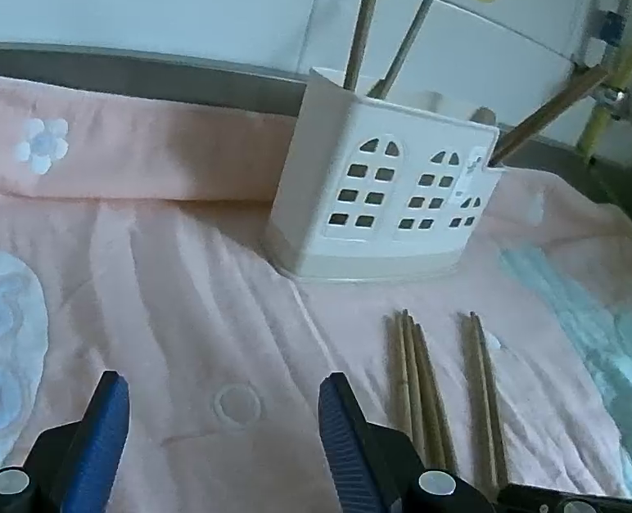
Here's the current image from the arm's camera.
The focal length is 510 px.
Input: Say whether the surface at column 571, row 39 sits closer to the lens than the surface at column 524, row 470 does. (Y/N)
Output: N
Input: Which one's nearer, the surface at column 548, row 251 or the surface at column 283, row 312?
Output: the surface at column 283, row 312
Input: Find the real distance, not the image one, between the pink towel at column 187, row 303 and the white utensil holder at column 383, row 188. Measure in meters.
Output: 0.157 meters
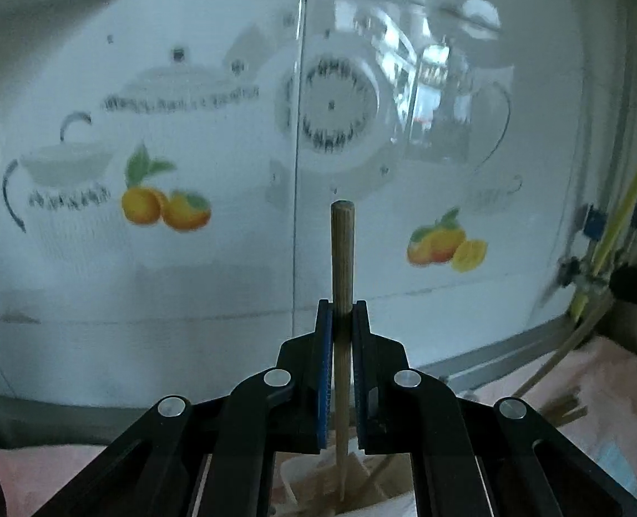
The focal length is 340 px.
Input: Say whether the surface at column 165, row 478 sits closer to the lens than the surface at column 154, row 324 does. (Y/N)
Output: Y
Input: Which one's nearer, the surface at column 173, row 71 or the surface at column 428, row 265?
Output: the surface at column 173, row 71
Input: Find the real distance, not the image one, between the surface at column 123, row 423 and the surface at column 575, row 421. Measure in meters.
Output: 0.602 meters
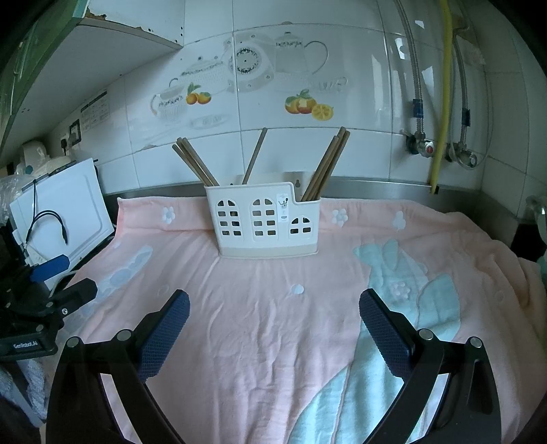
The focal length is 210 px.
Input: Say whether the small sticker at column 283, row 207 sits closer to the lens than the surface at column 179, row 154 does. (Y/N)
Output: N
Input: Which one's nearer, the surface at column 163, row 135 or the surface at column 377, row 323?
Output: the surface at column 377, row 323
Input: Find the real distance, not the image one, between the surface at column 374, row 199 and the small sticker at column 283, row 207. Measure in meters.
Output: 0.221 meters
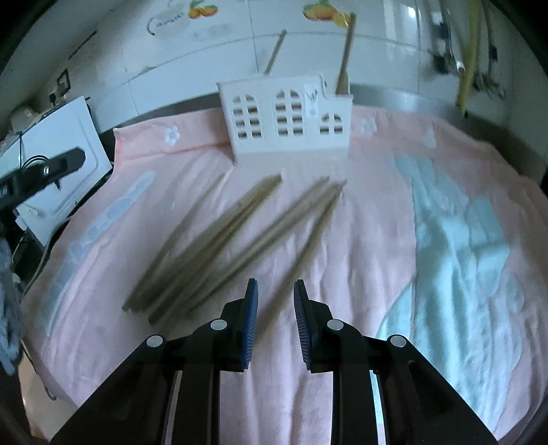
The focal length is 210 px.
Input: Say whether the surface at column 404, row 183 sits closer to the lens than the pink towel at column 360, row 240 does. (Y/N)
Output: N
Input: Which one's nearer, the white holder at column 288, row 120 or the chopsticks at column 257, row 246?
Output: the chopsticks
Input: Find the real distance, not the image one, between the surface at column 338, row 82 and the surface at column 355, row 156. Measure in meters.
Output: 0.131 meters
